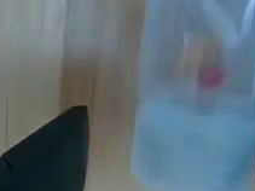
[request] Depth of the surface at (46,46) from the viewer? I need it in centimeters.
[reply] Around 11.6 centimeters.
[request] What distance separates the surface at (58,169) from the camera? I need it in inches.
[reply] Around 3.1 inches.
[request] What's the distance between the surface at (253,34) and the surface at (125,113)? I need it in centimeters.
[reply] Around 4.3 centimeters.
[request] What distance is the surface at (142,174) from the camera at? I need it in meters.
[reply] Around 0.112 meters.
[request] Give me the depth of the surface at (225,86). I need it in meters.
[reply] Around 0.107 meters.
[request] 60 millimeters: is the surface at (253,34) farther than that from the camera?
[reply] Yes.
